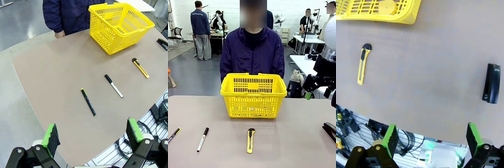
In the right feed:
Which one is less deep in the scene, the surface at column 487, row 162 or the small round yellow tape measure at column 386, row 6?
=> The surface at column 487, row 162.
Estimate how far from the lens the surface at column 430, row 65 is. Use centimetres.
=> 37.8 centimetres.
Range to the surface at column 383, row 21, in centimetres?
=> 37.0 centimetres.
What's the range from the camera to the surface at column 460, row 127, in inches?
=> 16.0 inches.
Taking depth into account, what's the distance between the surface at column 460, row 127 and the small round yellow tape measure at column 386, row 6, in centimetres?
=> 46.5 centimetres.
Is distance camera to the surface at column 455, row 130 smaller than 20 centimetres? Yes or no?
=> No.
